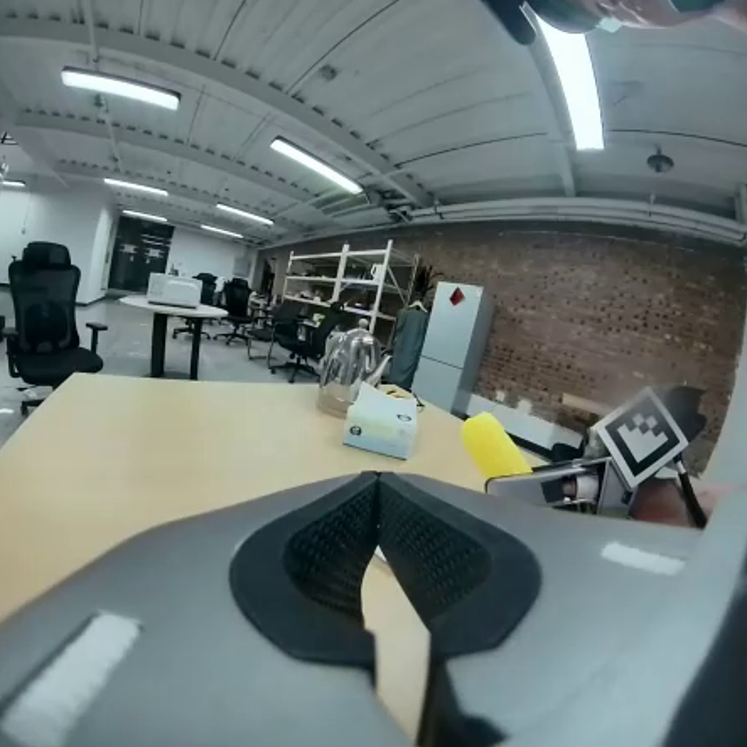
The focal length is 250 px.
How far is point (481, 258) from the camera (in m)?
2.876
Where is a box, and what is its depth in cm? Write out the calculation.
Location: (381, 424)
Edges: (347, 412), (416, 429)
Size in the image = sqrt((416 - 347)**2 + (429 - 412)**2) = 71 px
Actual size ~ 13.1 cm
Distance = focal length * actual size / size in the image = 250 * 13.1 / 71 = 46.1 cm
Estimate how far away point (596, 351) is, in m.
2.009
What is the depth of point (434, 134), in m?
1.959
